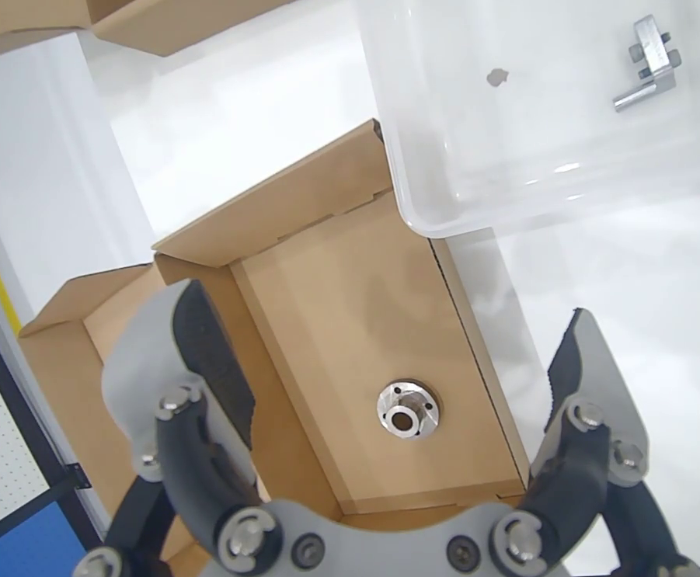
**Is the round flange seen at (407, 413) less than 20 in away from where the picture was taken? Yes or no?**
yes

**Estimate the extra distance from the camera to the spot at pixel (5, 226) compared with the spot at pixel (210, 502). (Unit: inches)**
The spot at pixel (5, 226) is 47.9 in farther back.

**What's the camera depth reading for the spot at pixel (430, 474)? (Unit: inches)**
Estimated at 12.7 in.

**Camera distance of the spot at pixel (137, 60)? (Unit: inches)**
13.6 in from the camera.

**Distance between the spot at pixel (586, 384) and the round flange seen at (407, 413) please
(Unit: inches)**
I'd say 8.7 in.

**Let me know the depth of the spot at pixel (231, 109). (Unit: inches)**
I'd estimate 12.6 in.

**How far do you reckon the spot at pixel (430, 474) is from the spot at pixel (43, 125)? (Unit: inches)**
Best guess: 56.2 in.

